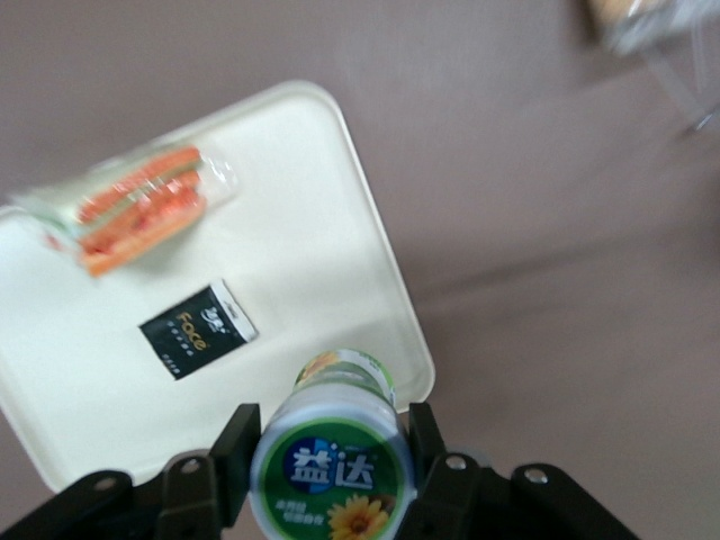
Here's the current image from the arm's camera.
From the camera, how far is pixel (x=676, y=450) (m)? 0.356 m
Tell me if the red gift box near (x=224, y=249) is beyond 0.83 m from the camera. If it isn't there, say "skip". skip
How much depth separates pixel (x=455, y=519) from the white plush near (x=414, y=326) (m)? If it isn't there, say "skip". skip
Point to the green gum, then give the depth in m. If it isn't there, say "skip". (x=334, y=461), 0.134 m
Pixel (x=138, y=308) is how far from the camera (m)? 0.365 m
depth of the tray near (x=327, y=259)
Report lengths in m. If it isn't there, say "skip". 0.343 m
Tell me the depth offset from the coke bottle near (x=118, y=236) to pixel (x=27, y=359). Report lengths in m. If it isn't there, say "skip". skip
